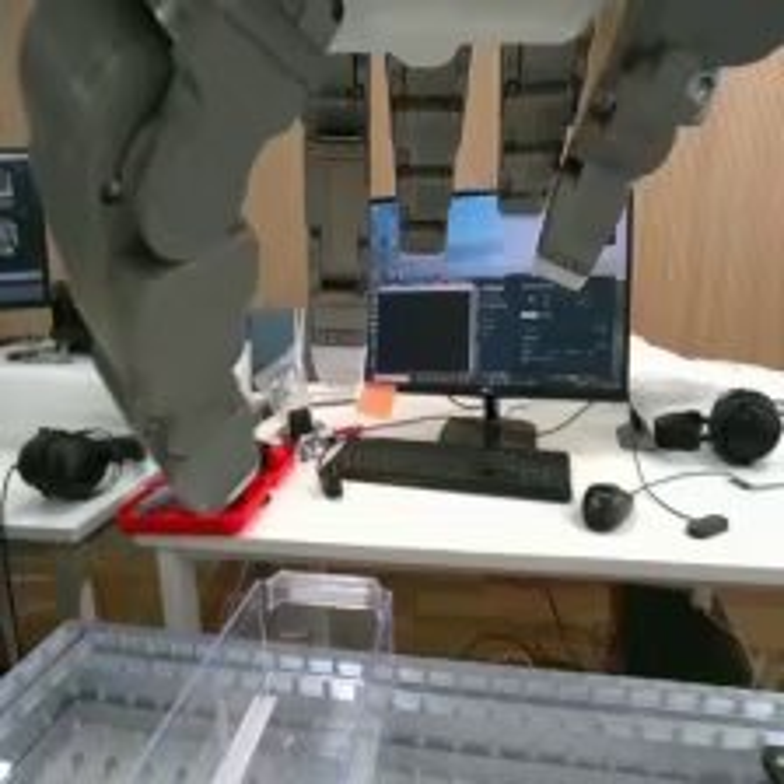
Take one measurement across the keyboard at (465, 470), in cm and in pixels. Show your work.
Real span: about 41.6 cm
Edges: (337, 460), (567, 478)
Span in pixels = sqrt((567 - 337)^2 + (478 - 460)^2) = 231 px
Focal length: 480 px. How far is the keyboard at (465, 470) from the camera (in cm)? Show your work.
Distance from the camera = focal length * real span / span in pixels = 480 * 41.6 / 231 = 86.4 cm
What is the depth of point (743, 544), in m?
0.648
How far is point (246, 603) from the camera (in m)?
0.348
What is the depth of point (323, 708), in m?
0.341
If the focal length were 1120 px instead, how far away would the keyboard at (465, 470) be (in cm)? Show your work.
Distance from the camera = focal length * real span / span in pixels = 1120 * 41.6 / 231 = 201.7 cm
